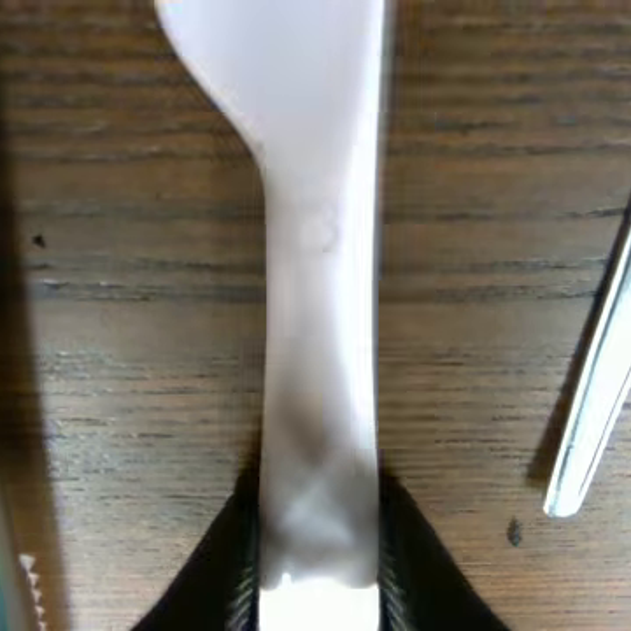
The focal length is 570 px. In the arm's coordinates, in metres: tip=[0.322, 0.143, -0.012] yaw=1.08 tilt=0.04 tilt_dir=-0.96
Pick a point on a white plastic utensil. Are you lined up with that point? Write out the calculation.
White plastic utensil: at (281, 58)
Going straight down, the gripper lands at: (319, 518)
Error right in the image ≈ -0.005 m
Error up in the image ≈ 0.070 m
Image right, in the arm's axes = (cos(yaw), sin(yaw)) = (cos(1.08), sin(1.08)) = (0.471, 0.882)
Image up, in the arm's axes = (-sin(yaw), cos(yaw)) = (-0.882, 0.471)
Move = error right * image right + error up * image up = -0.005 * (0.471, 0.882) + 0.070 * (-0.882, 0.471) = (-0.064, 0.029) m
Target = tip + move = (0.322, 0.143) + (-0.064, 0.029) = (0.258, 0.172) m
Length of the move = sqrt((-0.064)^2 + 0.029^2) = 0.070 m
Lined up (within 0.02 m)? 0.070 >= 0.02, so no
